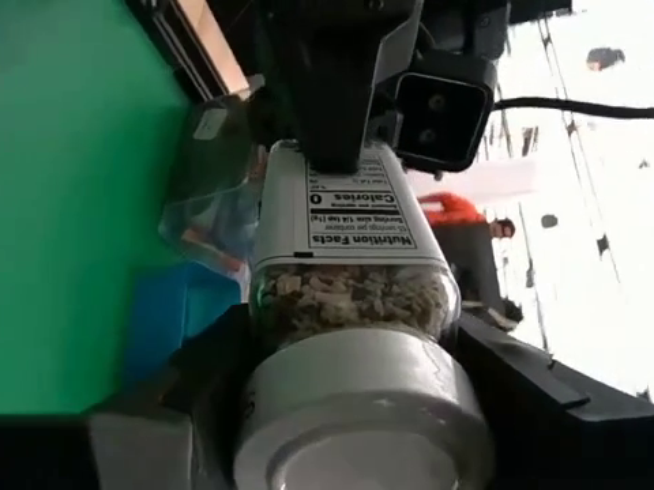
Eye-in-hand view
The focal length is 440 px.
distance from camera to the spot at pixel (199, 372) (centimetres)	6.9
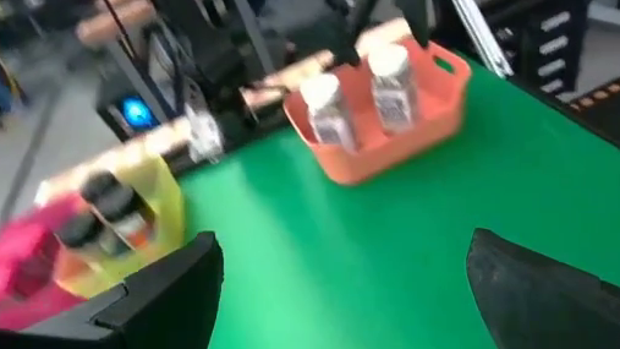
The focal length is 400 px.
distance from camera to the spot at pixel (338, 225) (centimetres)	44.3
